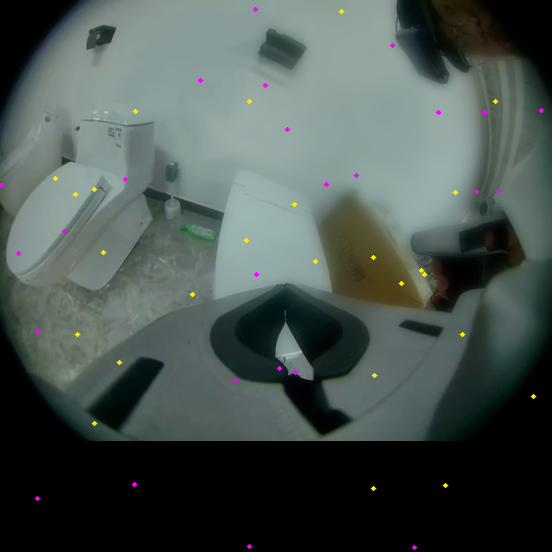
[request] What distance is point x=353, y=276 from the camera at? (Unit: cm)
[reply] Approximately 64.2 centimeters.
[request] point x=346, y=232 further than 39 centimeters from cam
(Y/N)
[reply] Y
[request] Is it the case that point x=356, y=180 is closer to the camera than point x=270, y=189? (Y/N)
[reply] N
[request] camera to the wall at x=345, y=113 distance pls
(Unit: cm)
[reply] I'd say 52.0 centimeters.
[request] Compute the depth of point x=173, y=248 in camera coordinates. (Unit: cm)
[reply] I'd say 62.5 centimeters.
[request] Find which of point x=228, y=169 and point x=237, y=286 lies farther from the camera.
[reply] Point x=228, y=169 sits farther back.
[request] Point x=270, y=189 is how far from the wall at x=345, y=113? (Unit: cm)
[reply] Roughly 57.1 centimeters in a straight line.
